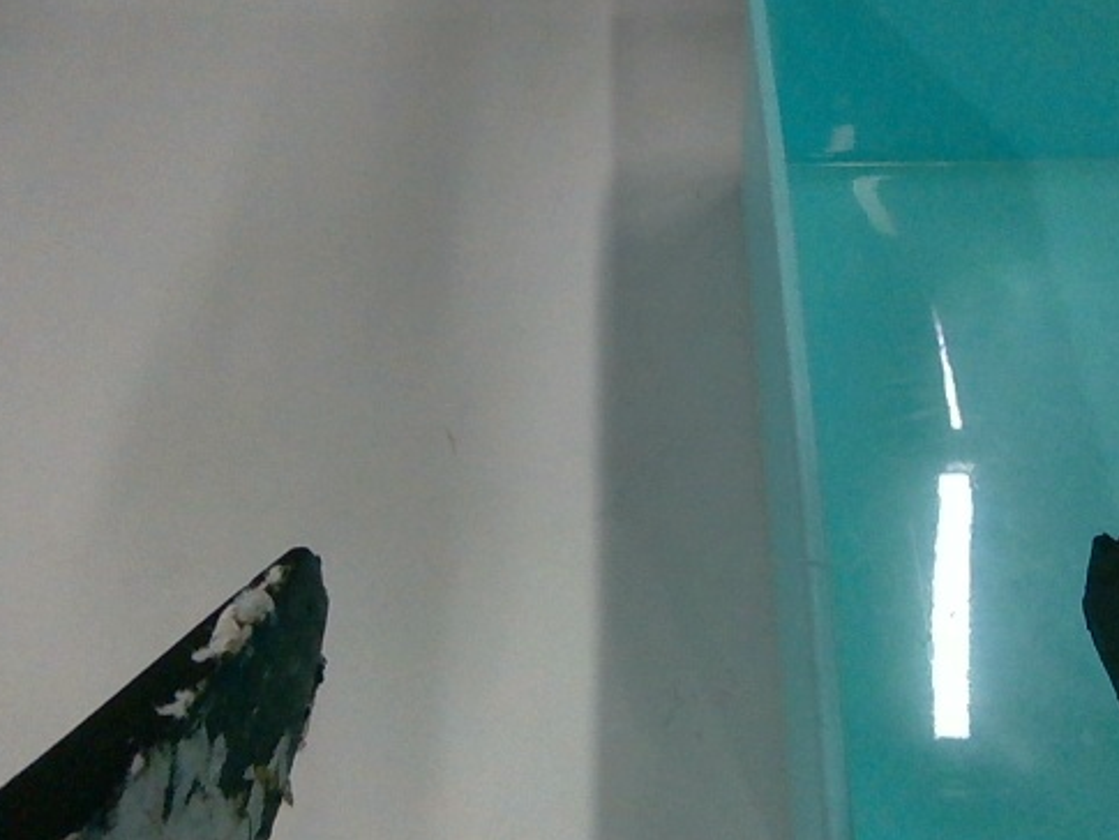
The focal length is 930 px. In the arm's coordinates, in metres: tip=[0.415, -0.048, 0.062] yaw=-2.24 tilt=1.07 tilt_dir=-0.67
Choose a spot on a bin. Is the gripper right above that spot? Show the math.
Bin: at (951, 557)
Spot straight below the gripper: (686, 759)
Gap right in the image ≈ 0.073 m
Gap up in the image ≈ 0.049 m
Image right, in the arm's axes = (cos(yaw), sin(yaw)) = (cos(-2.24), sin(-2.24)) = (-0.620, -0.784)
Image up, in the arm's axes = (-sin(yaw), cos(yaw)) = (0.784, -0.620)
Move = gap right × image right + gap up × image up = 0.073 × (-0.620, -0.784) + 0.049 × (0.784, -0.620) = (-0.007, -0.088) m
Target = tip + move = (0.415, -0.048) + (-0.007, -0.088) = (0.408, -0.136) m
Length of the move = √((-0.007)² + (-0.088)²) = 0.088 m
Lined up (within 0.02 m)? 0.088 ≥ 0.02, so no
